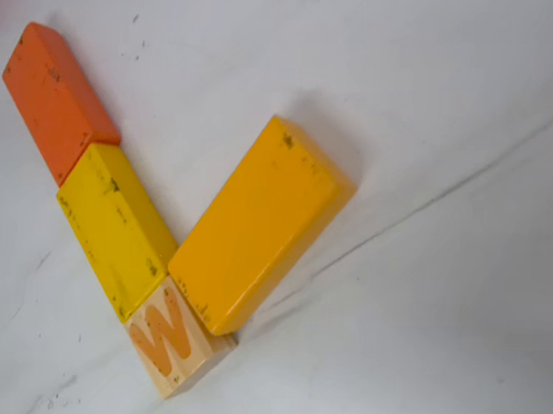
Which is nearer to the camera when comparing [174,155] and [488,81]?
[488,81]

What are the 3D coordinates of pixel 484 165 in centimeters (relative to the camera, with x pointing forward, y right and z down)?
(13.0, 5.3, -0.9)

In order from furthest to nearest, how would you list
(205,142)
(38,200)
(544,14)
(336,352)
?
(38,200)
(205,142)
(336,352)
(544,14)

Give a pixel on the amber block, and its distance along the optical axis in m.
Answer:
(262, 224), 0.144 m

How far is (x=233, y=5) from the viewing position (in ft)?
0.562

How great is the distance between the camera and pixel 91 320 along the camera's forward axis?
7.95 inches

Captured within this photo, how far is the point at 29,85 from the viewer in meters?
0.202

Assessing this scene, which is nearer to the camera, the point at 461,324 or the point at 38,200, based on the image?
the point at 461,324

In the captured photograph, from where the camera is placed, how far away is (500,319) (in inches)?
4.97

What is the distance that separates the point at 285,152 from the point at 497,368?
0.077 meters

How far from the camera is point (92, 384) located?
200mm

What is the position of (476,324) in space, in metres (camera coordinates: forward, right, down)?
(0.129, 0.052, 0.029)

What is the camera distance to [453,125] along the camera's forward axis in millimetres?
135

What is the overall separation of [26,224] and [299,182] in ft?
0.494

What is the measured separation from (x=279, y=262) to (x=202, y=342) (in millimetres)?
36

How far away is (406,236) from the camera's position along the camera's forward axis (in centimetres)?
13.9

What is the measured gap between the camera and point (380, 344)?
0.141 metres

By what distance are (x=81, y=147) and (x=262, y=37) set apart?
0.252 ft
